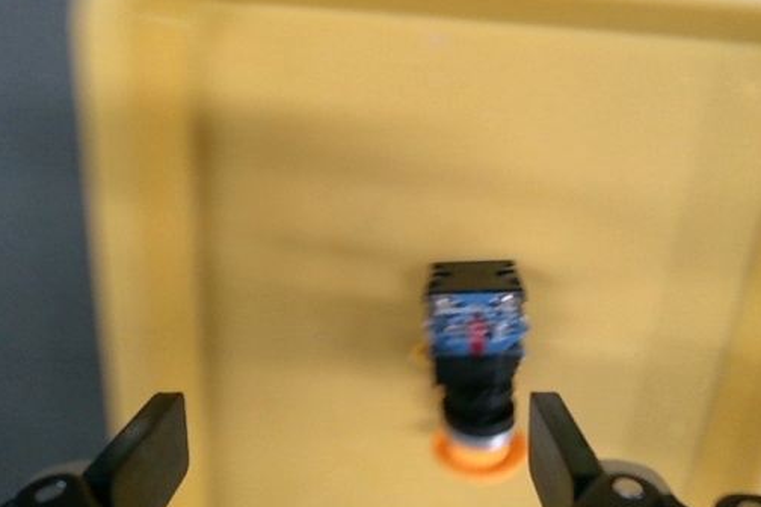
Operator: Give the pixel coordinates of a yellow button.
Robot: (473, 349)
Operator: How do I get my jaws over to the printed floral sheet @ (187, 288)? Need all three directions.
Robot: I can't tell, because I don't see any printed floral sheet.
